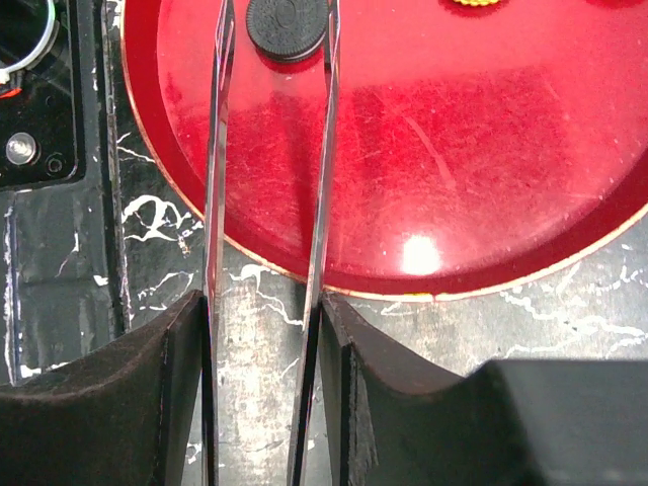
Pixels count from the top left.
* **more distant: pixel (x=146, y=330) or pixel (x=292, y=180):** pixel (x=292, y=180)
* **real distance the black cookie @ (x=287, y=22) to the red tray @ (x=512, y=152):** 5.4 inches
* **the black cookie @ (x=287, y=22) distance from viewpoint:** 9.3 inches
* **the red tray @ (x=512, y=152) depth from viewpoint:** 9.3 inches
